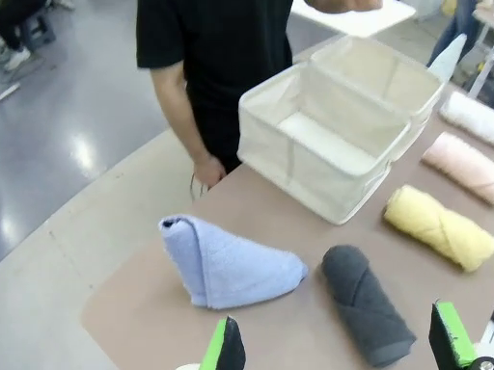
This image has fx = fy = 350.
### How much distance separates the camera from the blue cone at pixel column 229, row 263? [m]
0.464 m

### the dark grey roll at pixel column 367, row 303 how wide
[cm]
8.2 cm

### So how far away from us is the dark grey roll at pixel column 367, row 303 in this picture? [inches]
20.3 in

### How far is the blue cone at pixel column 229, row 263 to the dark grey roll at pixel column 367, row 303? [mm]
216 mm

